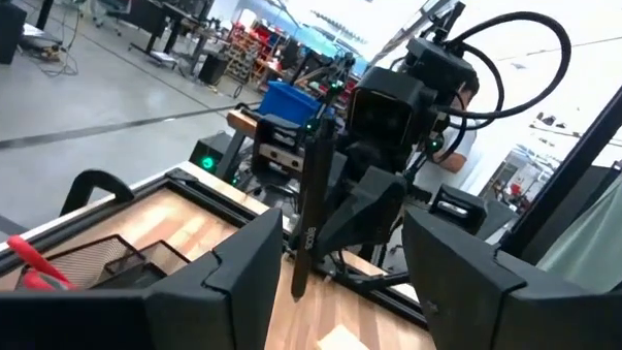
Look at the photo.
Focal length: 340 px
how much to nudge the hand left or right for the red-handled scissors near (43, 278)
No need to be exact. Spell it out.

left by twenty-four centimetres

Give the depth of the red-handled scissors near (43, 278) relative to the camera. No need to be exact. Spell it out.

twenty-seven centimetres

